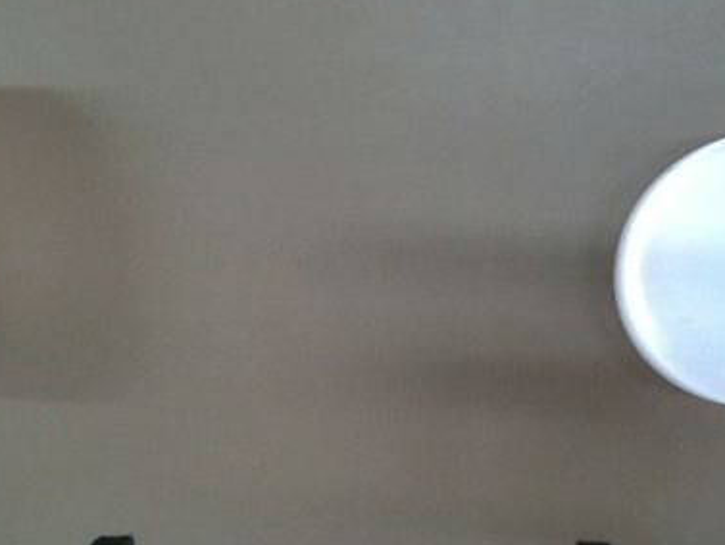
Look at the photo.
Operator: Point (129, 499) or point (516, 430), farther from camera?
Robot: Point (129, 499).
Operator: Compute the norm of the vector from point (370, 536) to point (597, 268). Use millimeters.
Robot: 280 mm.
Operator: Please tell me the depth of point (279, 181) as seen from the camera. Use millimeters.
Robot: 557 mm.
